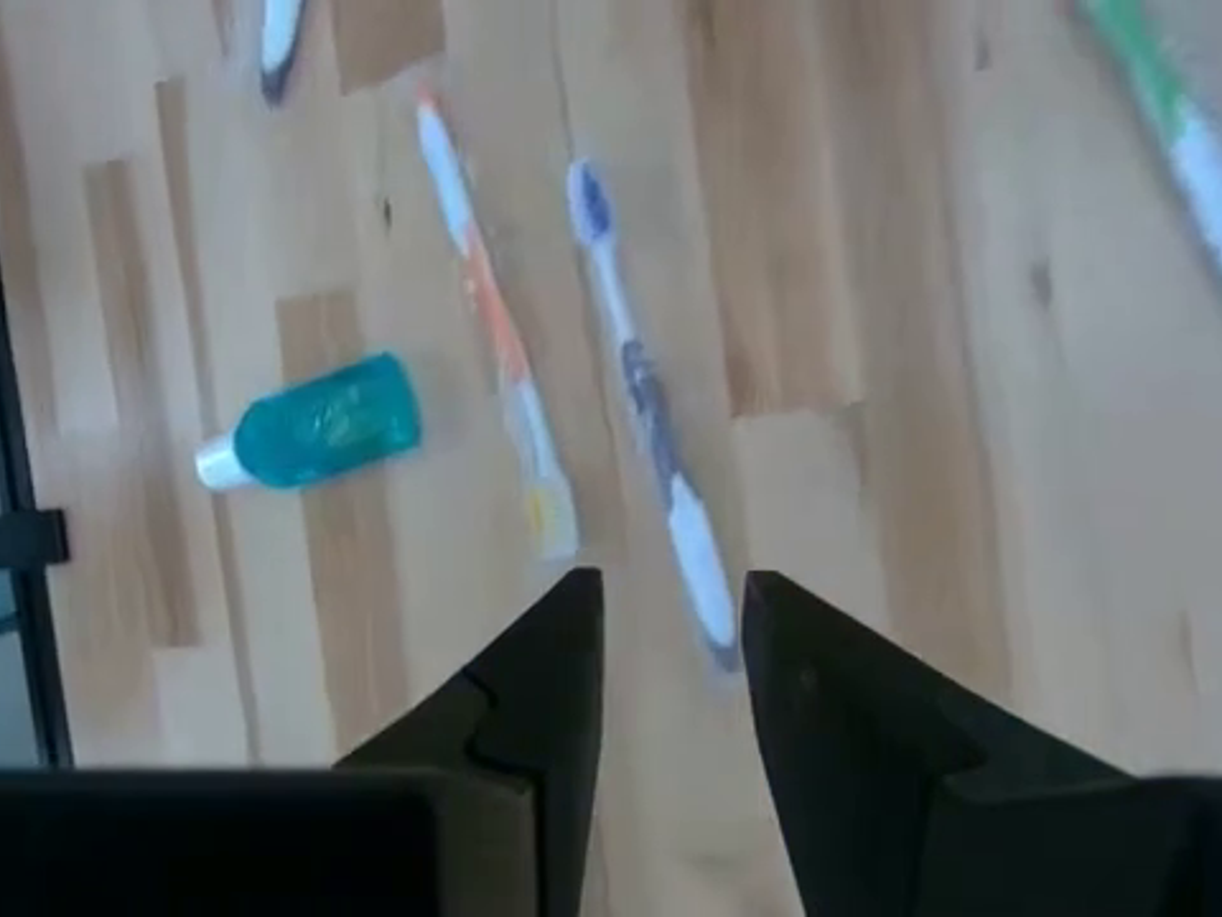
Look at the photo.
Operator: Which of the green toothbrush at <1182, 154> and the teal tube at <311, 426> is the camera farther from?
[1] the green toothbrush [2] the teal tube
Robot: [2]
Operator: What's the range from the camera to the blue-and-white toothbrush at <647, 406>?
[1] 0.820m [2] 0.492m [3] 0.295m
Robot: [3]
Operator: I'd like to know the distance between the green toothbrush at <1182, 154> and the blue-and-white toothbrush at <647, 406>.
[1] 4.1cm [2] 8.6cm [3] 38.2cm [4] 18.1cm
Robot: [4]
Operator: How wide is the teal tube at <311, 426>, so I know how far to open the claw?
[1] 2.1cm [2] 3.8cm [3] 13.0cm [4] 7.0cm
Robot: [2]
